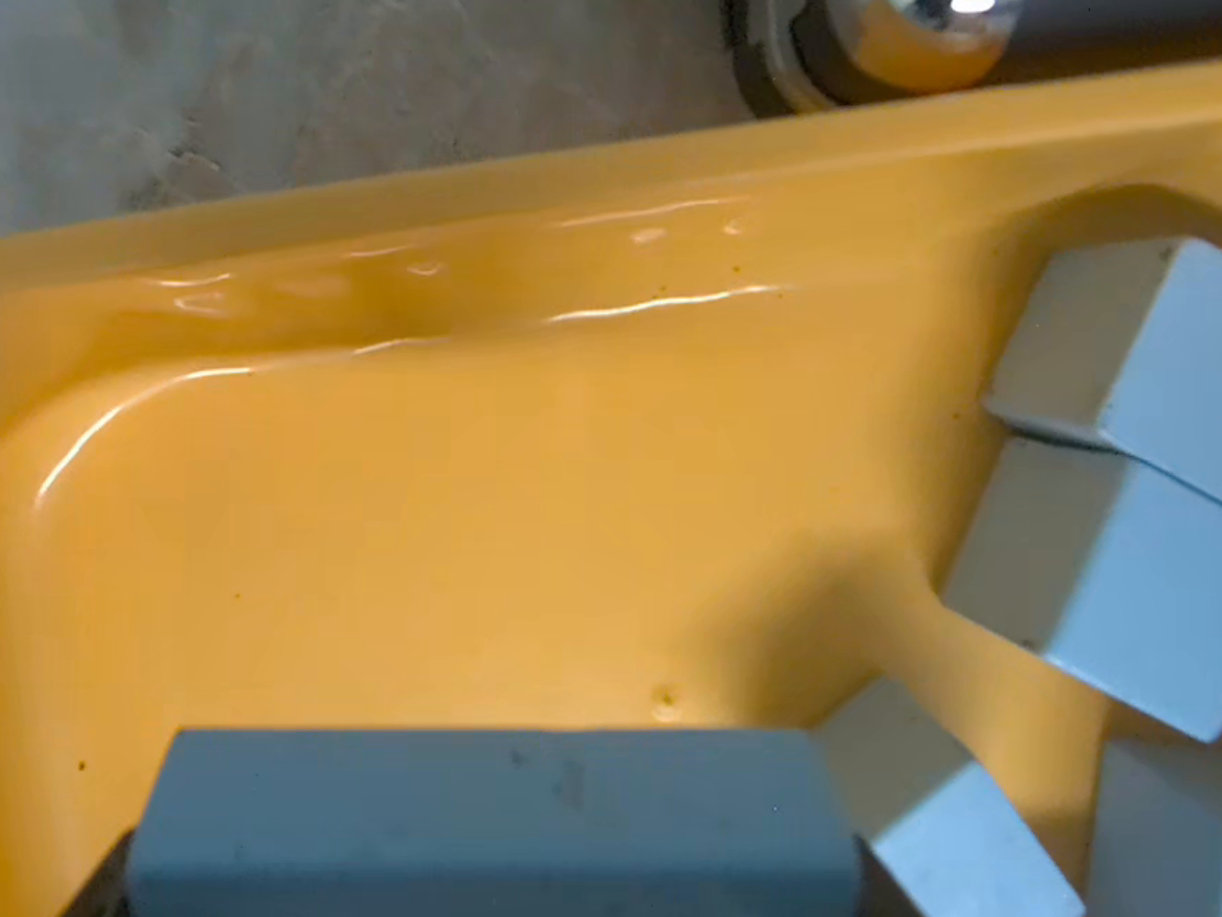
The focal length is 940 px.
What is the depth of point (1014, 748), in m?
0.164
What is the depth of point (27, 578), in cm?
15.7
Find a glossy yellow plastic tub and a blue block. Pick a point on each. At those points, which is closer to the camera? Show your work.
Glossy yellow plastic tub: pixel (538, 439), depth ≈ 15.9 cm
Blue block: pixel (1167, 359), depth ≈ 13.3 cm
Comparison: 13.3 < 15.9
Closer to the camera: blue block
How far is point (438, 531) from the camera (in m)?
0.160
